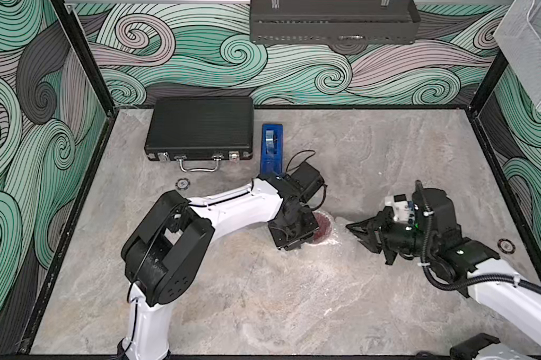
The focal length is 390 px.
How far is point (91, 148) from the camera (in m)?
1.179
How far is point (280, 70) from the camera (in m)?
1.166
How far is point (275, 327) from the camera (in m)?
0.820
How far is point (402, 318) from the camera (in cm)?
82.6
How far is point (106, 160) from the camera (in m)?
1.111
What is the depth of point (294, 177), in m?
0.761
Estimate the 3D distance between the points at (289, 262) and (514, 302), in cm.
49.1
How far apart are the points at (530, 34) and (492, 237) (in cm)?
48.2
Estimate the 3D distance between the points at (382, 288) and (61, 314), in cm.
70.7
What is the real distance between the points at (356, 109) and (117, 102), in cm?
78.3
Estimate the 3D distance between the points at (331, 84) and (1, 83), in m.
0.863
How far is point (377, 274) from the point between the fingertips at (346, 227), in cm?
17.2
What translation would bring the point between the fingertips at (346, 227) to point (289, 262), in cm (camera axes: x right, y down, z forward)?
-11.7, 10.6, 9.6
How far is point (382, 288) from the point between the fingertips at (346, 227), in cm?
18.7
